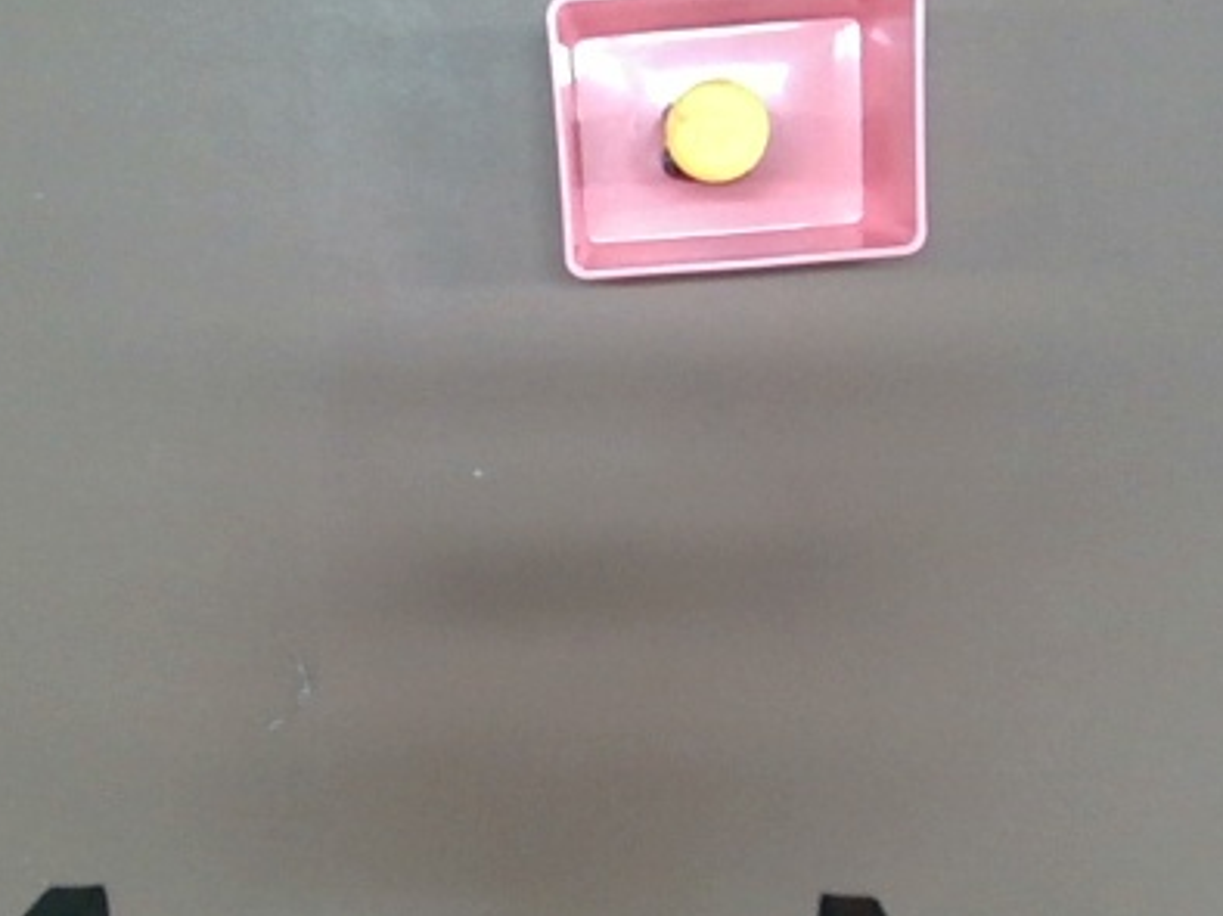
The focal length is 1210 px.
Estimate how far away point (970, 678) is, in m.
0.60
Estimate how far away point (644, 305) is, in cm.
55.8
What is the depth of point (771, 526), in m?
0.58
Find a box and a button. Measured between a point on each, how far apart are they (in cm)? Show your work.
Box: at (892, 116), depth ≈ 49.4 cm
Button: at (715, 135), depth ≈ 45.5 cm
Offset across the image ≈ 8.1 cm
Depth offset = 49.4 - 45.5 = 3.9 cm
Distance = √(offset across the image² + depth offset²) = √(8.1² + 3.9²) = 9.0 cm
